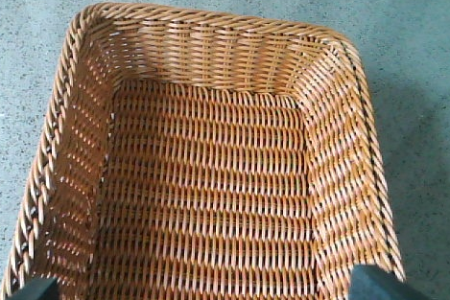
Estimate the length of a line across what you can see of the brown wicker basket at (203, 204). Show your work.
Physical size ≈ 24.0 cm
Edges: (19, 216), (390, 219)
Size in the image = √((390 − 19)² + (219 − 216)²) = 371 px
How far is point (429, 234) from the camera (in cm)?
40.0
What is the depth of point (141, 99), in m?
0.416
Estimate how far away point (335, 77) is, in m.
0.406
